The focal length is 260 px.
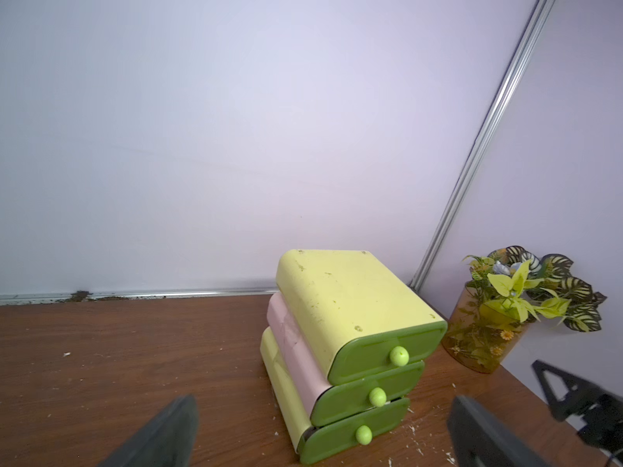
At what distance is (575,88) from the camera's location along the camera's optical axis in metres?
0.63

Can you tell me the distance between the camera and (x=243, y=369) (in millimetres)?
463

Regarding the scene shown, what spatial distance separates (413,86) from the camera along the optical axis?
26.43 inches

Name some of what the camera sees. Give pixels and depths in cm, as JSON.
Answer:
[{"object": "small round knob", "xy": [398, 357], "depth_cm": 32.0}]

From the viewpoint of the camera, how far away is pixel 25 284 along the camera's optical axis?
1.703 feet

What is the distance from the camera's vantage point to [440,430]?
45.1 centimetres

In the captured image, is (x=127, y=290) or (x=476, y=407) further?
(x=127, y=290)

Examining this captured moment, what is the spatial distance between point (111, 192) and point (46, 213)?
4.32 inches

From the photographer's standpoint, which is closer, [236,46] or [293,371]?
[293,371]

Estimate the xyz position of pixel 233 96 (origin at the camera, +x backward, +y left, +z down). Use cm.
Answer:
(-53.1, 15.1, -24.7)

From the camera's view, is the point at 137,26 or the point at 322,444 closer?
the point at 322,444

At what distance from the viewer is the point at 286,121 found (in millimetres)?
590

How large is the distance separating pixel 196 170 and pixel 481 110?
2.630 ft

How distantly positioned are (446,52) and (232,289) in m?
0.77

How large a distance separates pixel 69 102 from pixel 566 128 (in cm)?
102.5

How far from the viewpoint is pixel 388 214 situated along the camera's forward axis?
2.688ft

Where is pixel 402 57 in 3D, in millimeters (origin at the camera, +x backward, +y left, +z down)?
(-627, -210, -377)

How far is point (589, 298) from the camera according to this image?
51.1 cm
